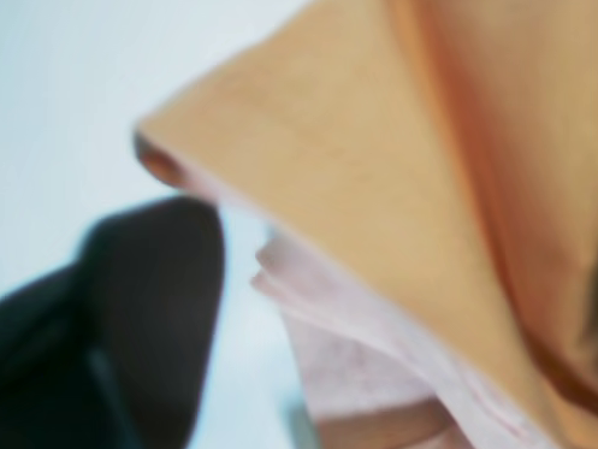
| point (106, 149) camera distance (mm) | 201 |
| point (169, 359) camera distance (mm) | 94 |
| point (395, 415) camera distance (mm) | 161 |
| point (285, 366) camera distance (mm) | 178 |
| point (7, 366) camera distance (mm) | 74 |
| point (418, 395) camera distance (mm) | 156 |
